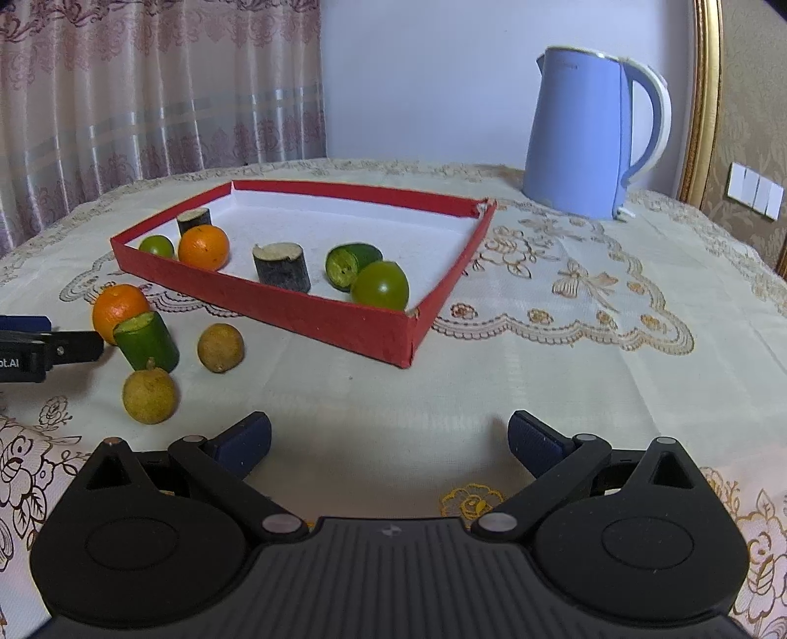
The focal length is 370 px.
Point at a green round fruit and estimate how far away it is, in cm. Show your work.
Location: (381, 285)
Edge pixels: (354, 280), (408, 288)
Span in the image = √((408 − 354)² + (288 − 280)²) = 55 px
Real span ≈ 3.1 cm
Distance = focal length × real span ÷ span in the image = 370 × 3.1 ÷ 55 = 20.9 cm
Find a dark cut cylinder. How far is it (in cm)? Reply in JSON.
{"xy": [280, 262], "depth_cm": 22.5}
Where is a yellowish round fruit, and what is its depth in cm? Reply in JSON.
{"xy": [220, 347], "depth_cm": 18.0}
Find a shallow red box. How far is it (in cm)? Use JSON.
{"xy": [241, 205], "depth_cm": 41.2}
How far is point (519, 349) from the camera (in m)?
0.206
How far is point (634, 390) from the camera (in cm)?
17.5
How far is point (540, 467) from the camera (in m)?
0.104
